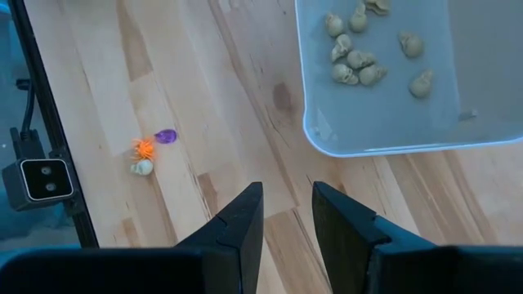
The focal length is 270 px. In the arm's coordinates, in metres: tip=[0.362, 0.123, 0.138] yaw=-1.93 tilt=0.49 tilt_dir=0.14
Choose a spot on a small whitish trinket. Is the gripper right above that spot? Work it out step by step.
Small whitish trinket: pixel (142, 167)
Spot straight below the gripper: (316, 178)
Gap right in the picture ~ -0.175 m
Gap up in the picture ~ 0.009 m
Picture right, in the arm's axes = (cos(yaw), sin(yaw)) = (cos(-1.93), sin(-1.93)) = (-0.352, -0.936)
Picture up, in the arm's axes = (-sin(yaw), cos(yaw)) = (0.936, -0.352)
Move = gap right * picture right + gap up * picture up = -0.175 * (-0.352, -0.936) + 0.009 * (0.936, -0.352) = (0.070, 0.161) m
New position = tip + move = (0.362, 0.123) + (0.070, 0.161) = (0.432, 0.284) m
Length of the move = sqrt(0.070**2 + 0.161**2) = 0.176 m
Lined up (within 0.02 m)? 0.176 >= 0.02, so no
